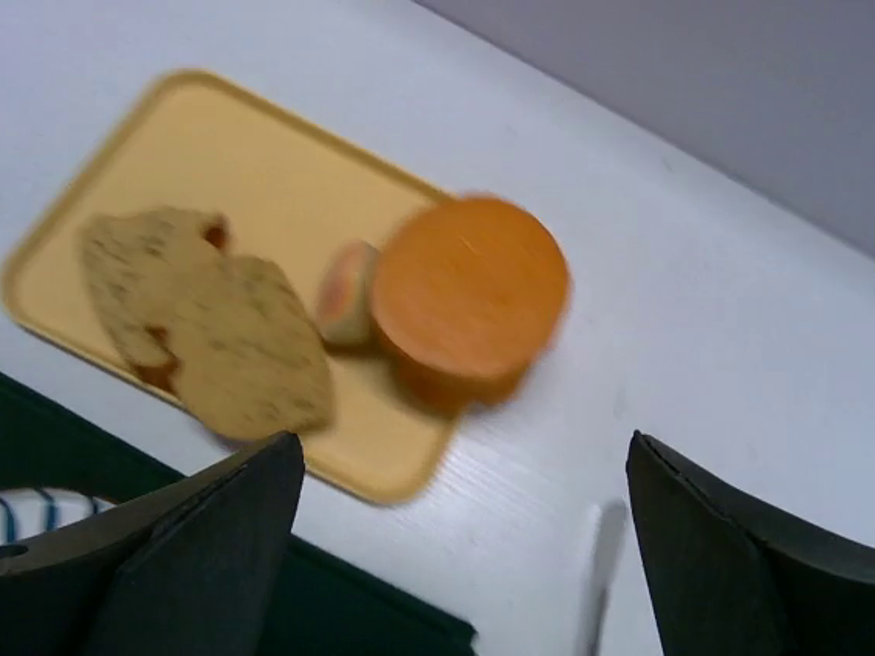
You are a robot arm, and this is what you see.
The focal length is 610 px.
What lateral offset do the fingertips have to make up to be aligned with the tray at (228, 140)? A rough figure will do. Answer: left: 7 inches
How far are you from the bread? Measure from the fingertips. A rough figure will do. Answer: 10 inches
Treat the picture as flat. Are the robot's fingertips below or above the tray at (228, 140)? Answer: below
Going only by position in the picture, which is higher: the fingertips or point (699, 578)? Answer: the fingertips
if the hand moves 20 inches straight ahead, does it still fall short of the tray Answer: no
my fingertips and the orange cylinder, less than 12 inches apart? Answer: yes
